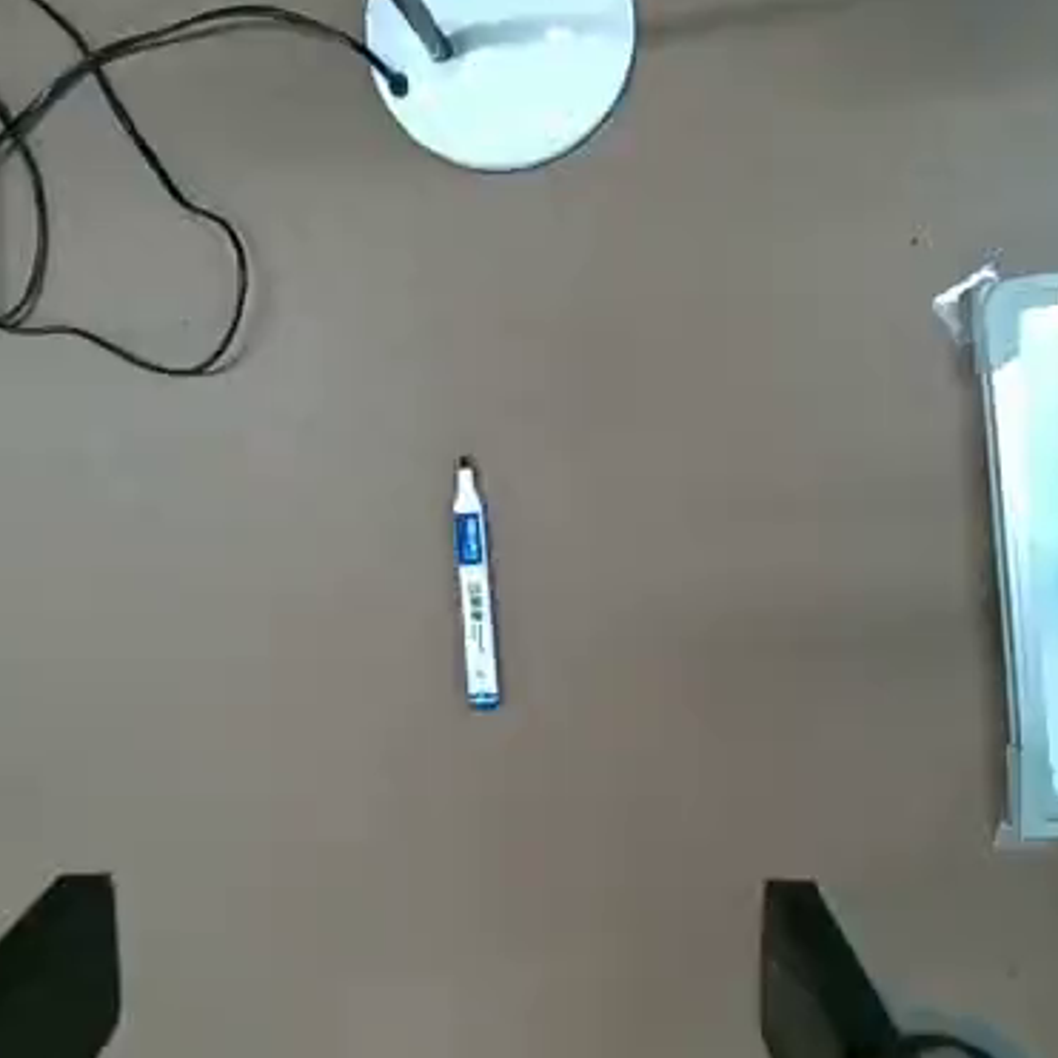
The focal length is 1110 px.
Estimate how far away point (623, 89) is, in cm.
57.7
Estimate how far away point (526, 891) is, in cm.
61.7
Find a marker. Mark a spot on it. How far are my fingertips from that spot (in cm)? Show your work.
Where the fingertips would meet: at (445, 896), depth ≈ 15.6 cm
Marker: at (471, 509), depth ≈ 59.4 cm
Forward = object depth - fingertip depth = 59.4 - 15.6 = 43.8 cm
Right of the fingertips ≈ -0.9 cm
Down from the fingertips ≈ -6.6 cm
Straight-line distance = √(forward² + right² + down²) = √(43.8² + (-0.9)² + (-6.6)²) = 44.3 cm
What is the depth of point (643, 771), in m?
0.608
